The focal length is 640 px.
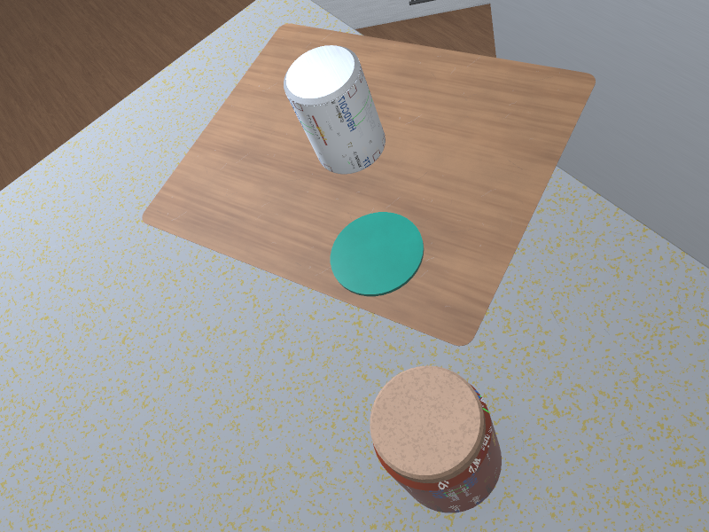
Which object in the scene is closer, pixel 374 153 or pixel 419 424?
pixel 419 424

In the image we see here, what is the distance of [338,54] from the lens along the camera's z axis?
0.59 metres

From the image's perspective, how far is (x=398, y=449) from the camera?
0.40 meters

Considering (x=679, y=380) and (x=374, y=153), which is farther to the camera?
(x=374, y=153)

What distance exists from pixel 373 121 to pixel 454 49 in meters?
1.42

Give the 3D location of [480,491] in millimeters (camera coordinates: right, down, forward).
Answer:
(87, 156, 443)

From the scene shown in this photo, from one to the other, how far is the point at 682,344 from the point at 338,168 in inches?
13.83

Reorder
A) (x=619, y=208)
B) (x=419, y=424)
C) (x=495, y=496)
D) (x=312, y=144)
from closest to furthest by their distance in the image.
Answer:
(x=419, y=424), (x=495, y=496), (x=619, y=208), (x=312, y=144)

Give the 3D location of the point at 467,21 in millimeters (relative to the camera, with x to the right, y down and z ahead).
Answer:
(345, -746, 1959)

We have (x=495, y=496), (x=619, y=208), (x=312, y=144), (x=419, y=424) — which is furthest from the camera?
(x=312, y=144)

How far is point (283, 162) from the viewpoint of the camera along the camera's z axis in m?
0.70

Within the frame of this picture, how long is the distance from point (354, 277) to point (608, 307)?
0.22 metres

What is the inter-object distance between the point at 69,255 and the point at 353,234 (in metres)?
0.33

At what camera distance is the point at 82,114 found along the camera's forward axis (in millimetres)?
2252

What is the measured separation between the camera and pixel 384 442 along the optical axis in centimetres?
40.4

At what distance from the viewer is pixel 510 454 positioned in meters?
0.48

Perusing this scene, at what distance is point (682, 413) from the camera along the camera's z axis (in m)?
0.47

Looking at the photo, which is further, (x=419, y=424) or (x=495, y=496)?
(x=495, y=496)

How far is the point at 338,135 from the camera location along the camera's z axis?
607 millimetres

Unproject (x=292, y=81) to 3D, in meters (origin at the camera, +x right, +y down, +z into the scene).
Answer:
(-0.057, -0.170, 0.591)

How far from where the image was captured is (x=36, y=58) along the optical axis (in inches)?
98.91

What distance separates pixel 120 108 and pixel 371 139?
0.38 metres

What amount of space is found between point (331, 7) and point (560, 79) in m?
1.51
